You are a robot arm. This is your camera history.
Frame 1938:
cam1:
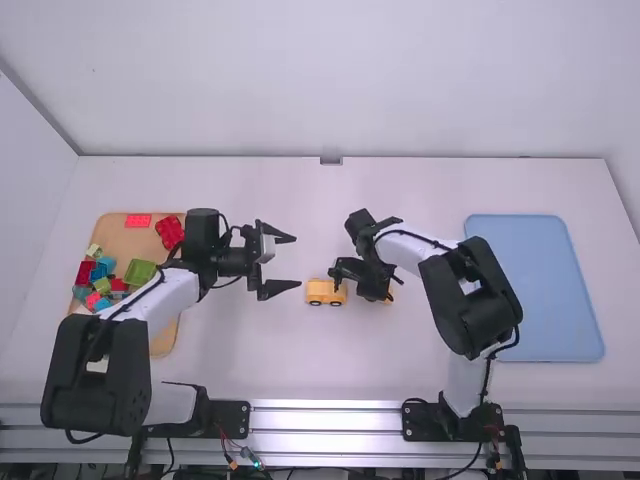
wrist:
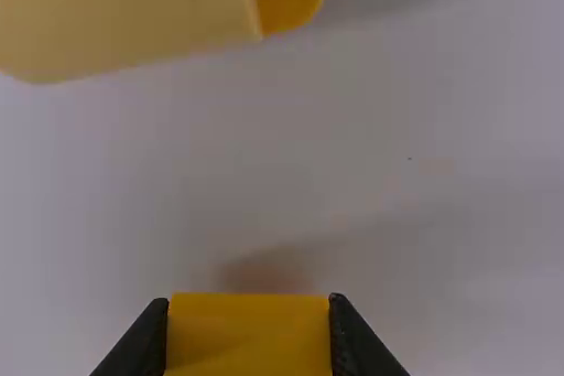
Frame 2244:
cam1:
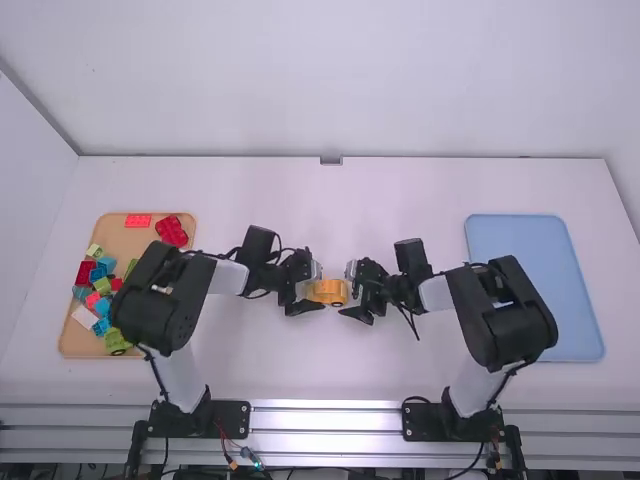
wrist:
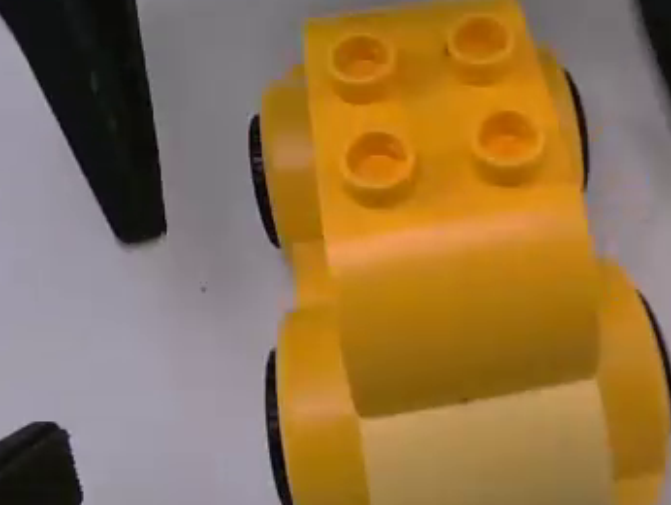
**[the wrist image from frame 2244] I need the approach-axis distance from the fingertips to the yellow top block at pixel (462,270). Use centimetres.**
0.7

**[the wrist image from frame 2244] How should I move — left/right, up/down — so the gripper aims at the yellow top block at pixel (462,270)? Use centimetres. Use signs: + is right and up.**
[0.3, 2.4]

